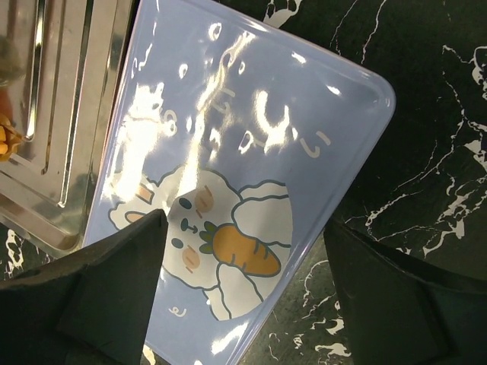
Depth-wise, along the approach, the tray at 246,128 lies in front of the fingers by 0.020 metres.
